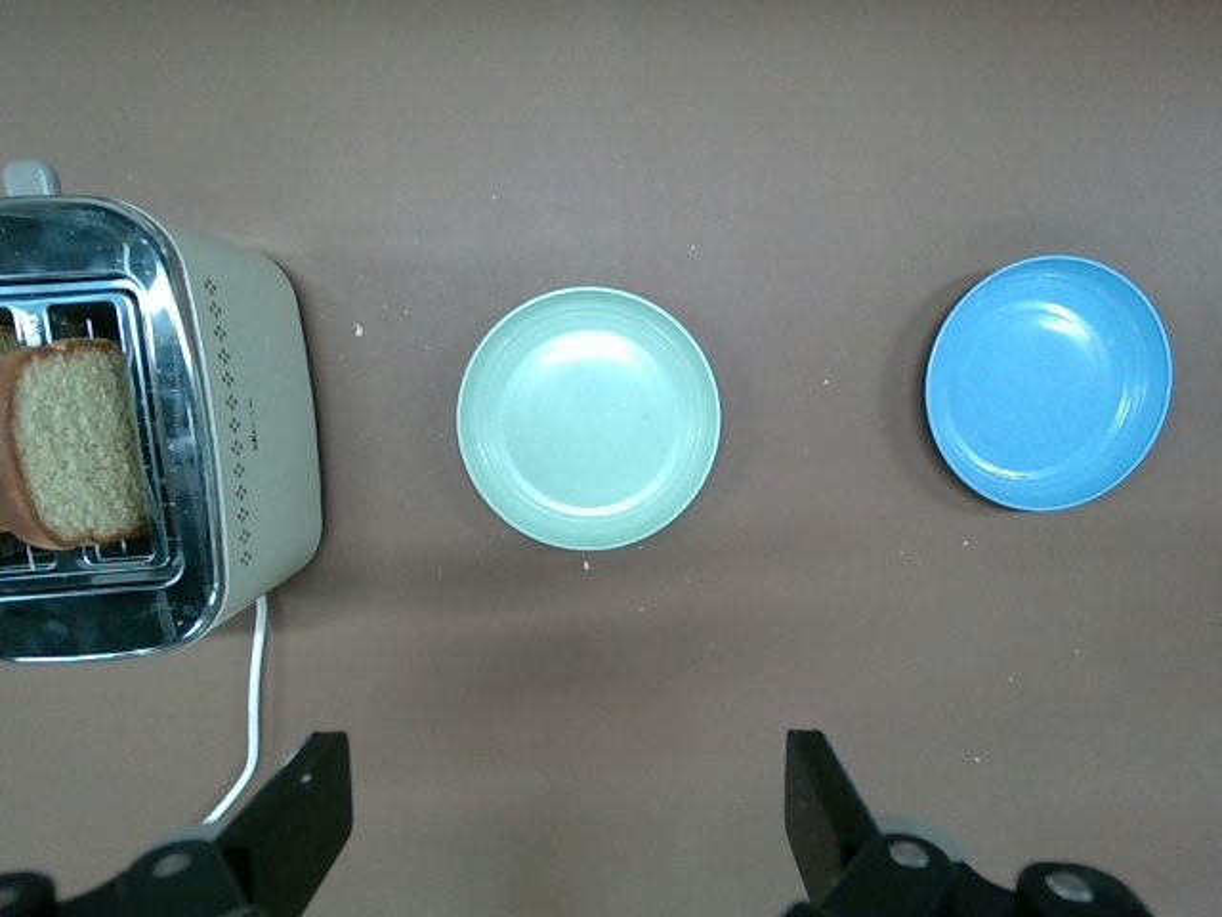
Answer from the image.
In the image, the blue plate at pixel column 1051, row 362 is, relative to the bread slice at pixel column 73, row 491, on the right.
The mint-green plate at pixel column 587, row 396 lies, in relation to the blue plate at pixel column 1051, row 362, on the left side of it in the image.
The bread slice is the target; the vertical direction the toaster needs to travel in the image is down.
The toaster, as compared with the mint-green plate at pixel column 587, row 396, is found further to the left in the image.
Pushing the mint-green plate at pixel column 587, row 396 to the bread slice moves it, in depth from the camera, closer
